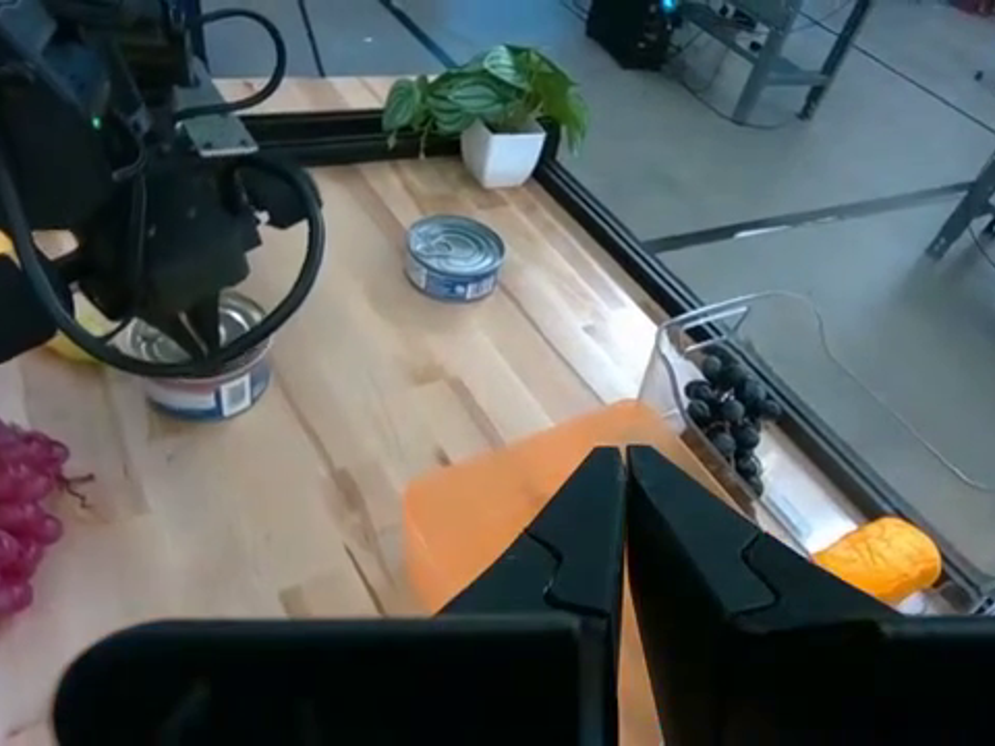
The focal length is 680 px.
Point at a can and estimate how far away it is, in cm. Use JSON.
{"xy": [455, 245], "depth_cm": 58.7}
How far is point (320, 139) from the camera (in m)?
0.673
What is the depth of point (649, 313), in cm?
64.5
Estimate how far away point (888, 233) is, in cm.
295.0
